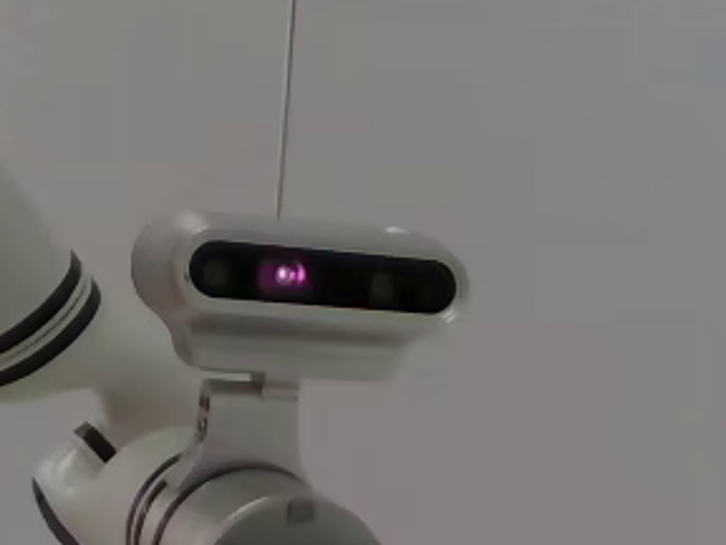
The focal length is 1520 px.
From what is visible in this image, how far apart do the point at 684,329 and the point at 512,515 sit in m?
0.134

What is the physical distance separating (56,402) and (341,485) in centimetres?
14.8

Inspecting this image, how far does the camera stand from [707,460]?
802 millimetres

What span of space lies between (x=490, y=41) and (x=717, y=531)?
28.3 centimetres

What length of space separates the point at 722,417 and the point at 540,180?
0.524 feet

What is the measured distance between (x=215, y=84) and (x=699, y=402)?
301mm

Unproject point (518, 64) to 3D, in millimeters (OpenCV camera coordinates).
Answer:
(79, -106, 787)

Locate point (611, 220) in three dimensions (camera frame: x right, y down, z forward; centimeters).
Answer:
(12.9, -2.7, 79.5)

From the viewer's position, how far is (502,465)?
2.574 ft

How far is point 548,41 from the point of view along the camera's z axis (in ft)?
2.590

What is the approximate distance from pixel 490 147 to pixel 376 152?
0.193ft

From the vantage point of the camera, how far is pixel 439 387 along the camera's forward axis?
0.780 meters

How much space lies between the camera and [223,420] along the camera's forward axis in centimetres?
44.9

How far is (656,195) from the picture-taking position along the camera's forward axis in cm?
79.9

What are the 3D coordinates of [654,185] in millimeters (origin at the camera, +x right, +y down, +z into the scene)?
(152, -45, 799)

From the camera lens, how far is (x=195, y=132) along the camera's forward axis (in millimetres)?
760

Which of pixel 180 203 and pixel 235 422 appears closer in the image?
pixel 235 422

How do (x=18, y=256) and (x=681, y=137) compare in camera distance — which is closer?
(x=18, y=256)

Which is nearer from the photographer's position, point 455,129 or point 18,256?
point 18,256

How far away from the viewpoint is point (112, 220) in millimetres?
755

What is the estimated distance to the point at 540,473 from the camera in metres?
0.788
